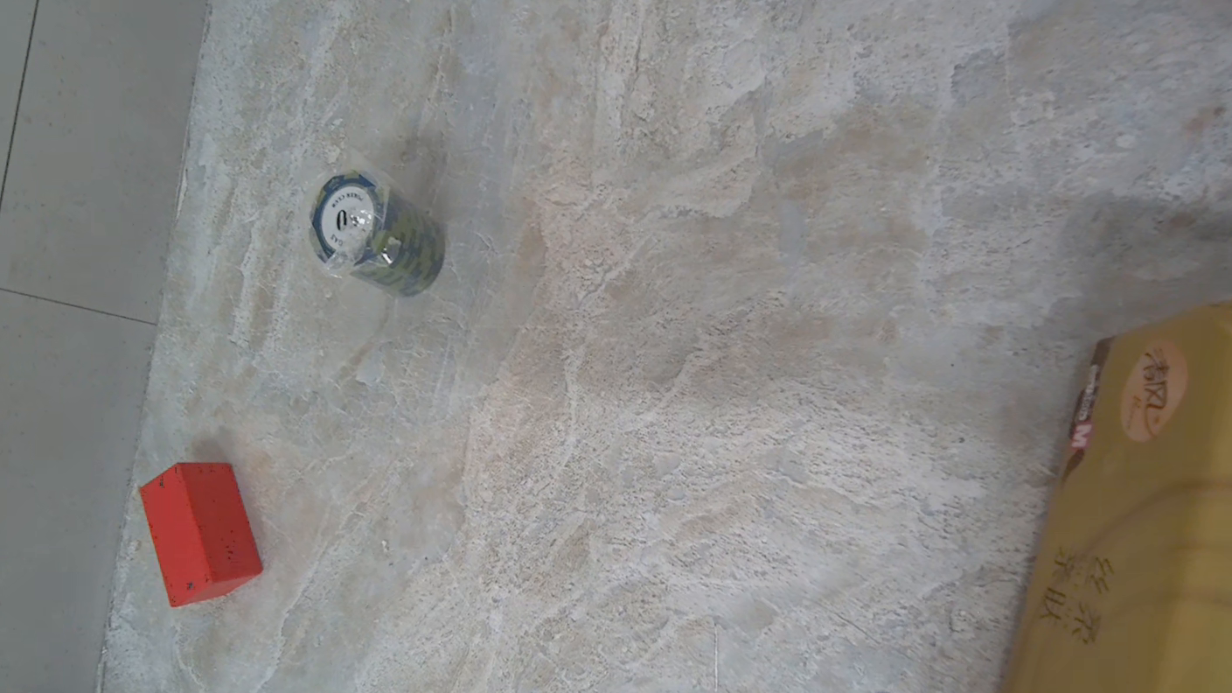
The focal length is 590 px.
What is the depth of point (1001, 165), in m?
0.213
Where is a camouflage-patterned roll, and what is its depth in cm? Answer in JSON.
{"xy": [380, 240], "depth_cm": 23.4}
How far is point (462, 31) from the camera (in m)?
0.284
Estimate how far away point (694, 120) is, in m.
0.248
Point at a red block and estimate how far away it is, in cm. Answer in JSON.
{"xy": [194, 506], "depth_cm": 27.4}
